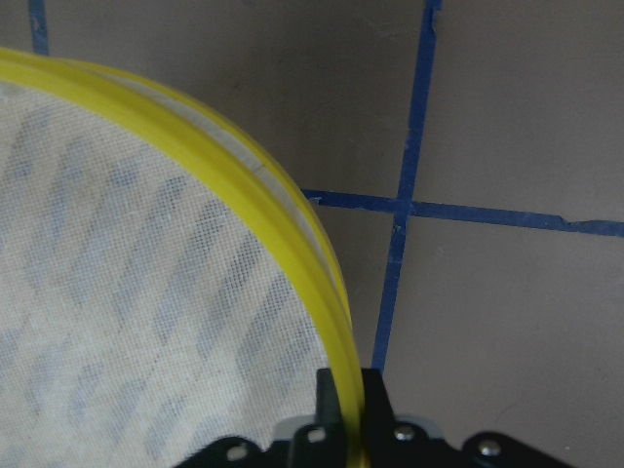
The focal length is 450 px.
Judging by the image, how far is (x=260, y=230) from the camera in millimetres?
112

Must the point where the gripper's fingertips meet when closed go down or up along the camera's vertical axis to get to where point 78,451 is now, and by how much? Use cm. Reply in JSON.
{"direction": "down", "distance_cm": 2.6}

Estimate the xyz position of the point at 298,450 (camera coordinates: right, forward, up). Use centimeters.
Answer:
(-0.4, 10.9, -5.2)

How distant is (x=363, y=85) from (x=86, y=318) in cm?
20.3

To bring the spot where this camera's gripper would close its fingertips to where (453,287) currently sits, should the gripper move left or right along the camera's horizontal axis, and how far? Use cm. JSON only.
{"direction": "right", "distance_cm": 8.7}

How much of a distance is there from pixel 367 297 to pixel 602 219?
163mm

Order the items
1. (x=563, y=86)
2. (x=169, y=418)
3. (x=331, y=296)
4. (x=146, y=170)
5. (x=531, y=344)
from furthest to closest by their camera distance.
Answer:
(x=531, y=344)
(x=563, y=86)
(x=169, y=418)
(x=146, y=170)
(x=331, y=296)

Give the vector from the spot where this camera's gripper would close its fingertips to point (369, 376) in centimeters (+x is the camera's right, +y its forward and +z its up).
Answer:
(0.7, -0.9, 1.0)

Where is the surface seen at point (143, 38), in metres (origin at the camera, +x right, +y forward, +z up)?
(-0.105, 0.279, 0.121)

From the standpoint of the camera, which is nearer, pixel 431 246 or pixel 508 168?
pixel 508 168

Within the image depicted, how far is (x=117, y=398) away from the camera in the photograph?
0.550 ft

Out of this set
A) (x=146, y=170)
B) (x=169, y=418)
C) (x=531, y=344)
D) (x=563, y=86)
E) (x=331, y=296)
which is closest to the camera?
(x=331, y=296)

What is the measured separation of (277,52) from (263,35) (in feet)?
0.04

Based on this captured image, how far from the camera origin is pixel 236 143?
0.13m

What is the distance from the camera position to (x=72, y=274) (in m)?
0.16

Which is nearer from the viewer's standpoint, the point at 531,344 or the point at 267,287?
the point at 267,287

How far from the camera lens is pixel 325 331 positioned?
0.12 meters

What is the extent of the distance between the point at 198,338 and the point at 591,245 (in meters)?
0.27

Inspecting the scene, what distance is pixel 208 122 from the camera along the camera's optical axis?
5.02 inches

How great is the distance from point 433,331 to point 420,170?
0.395ft

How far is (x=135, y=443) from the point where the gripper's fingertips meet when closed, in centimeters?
8.3

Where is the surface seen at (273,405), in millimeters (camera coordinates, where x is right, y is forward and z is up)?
(-15, 164, -62)

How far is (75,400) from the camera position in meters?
0.17

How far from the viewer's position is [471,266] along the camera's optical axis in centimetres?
31.3

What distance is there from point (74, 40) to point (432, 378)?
1.111 ft

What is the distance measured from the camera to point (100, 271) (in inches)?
6.13

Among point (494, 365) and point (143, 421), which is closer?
point (143, 421)
